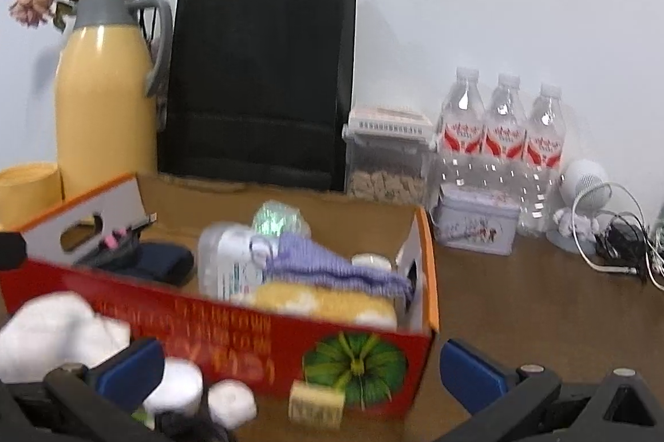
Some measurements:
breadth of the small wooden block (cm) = 3
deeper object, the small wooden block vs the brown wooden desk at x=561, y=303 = brown wooden desk
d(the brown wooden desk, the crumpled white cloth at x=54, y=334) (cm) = 46
